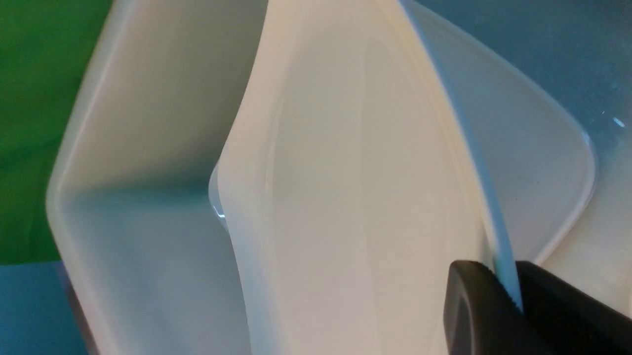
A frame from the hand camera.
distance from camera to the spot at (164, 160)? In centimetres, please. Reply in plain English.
Approximately 39.6 cm.

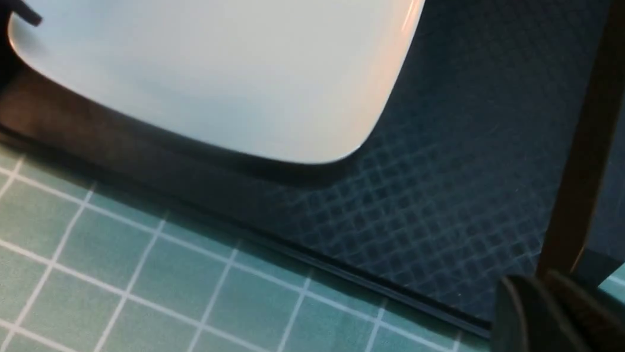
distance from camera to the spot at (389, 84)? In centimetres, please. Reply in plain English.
Approximately 33.9 cm.

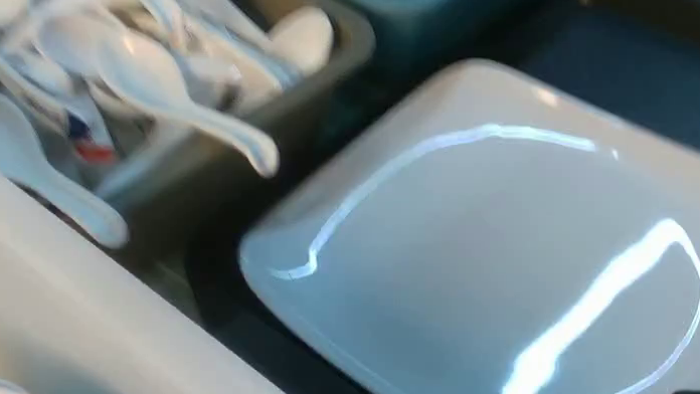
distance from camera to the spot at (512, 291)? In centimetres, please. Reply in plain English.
Approximately 47.5 cm.

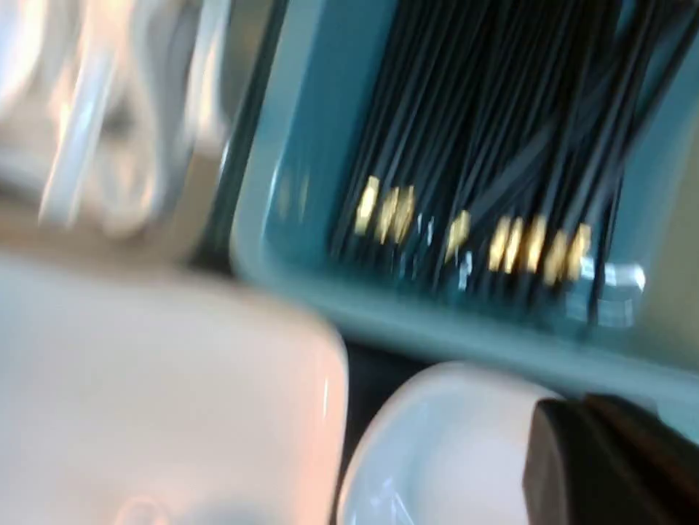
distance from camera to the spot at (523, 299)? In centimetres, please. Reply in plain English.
Approximately 32.5 cm.

